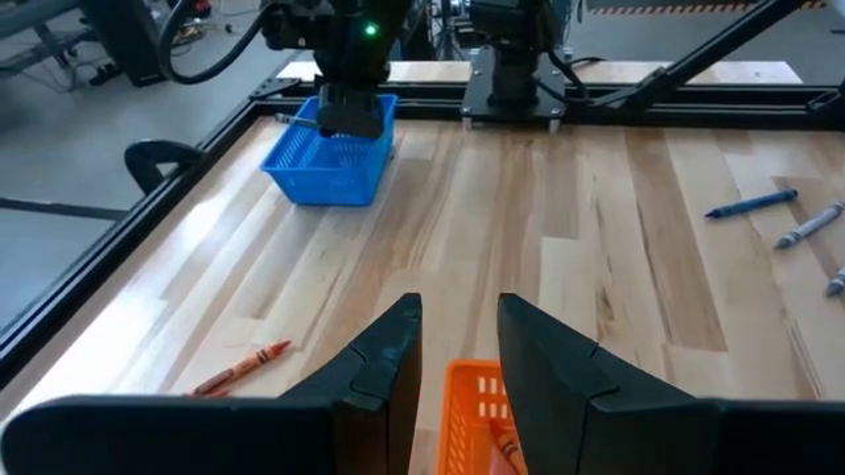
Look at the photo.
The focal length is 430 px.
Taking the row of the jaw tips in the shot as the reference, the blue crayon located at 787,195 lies above it.
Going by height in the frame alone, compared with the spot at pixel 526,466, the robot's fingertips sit higher.
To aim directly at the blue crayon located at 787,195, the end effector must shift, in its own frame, down.
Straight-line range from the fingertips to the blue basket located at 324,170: 0.332 meters.
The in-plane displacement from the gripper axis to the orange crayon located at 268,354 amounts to 0.131 meters left and 0.139 meters down.
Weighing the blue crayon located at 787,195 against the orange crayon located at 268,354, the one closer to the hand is the orange crayon.
